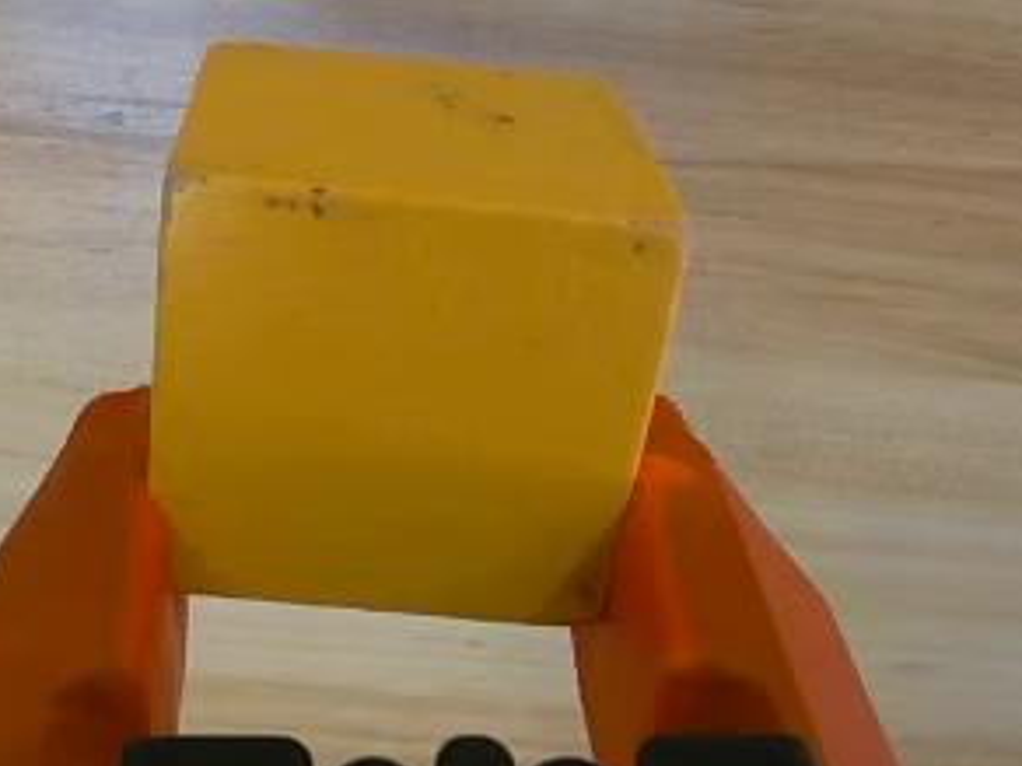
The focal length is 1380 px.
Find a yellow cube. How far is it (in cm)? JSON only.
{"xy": [425, 260], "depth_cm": 11.2}
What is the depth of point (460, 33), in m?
0.231
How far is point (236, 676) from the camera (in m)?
0.303
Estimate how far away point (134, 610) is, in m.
0.109
